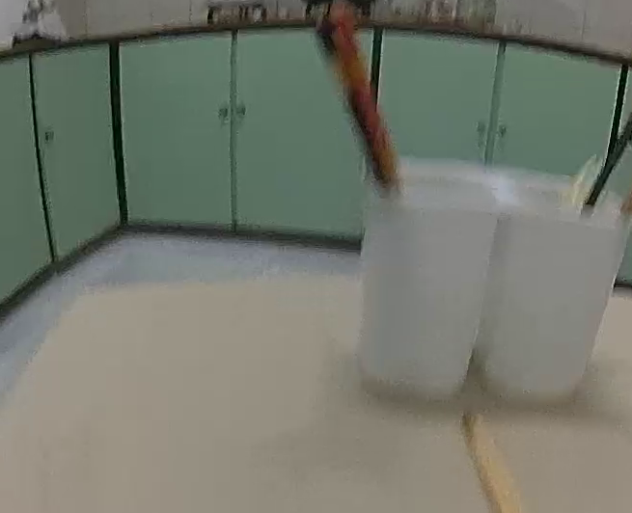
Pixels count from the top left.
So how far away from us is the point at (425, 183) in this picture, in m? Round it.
Roughly 0.34 m.
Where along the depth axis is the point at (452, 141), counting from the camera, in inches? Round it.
Somewhere near 70 in.
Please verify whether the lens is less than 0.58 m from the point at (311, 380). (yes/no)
Yes
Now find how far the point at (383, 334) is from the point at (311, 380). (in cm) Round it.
Best guess: 6 cm.
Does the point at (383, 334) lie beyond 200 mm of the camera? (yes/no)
Yes
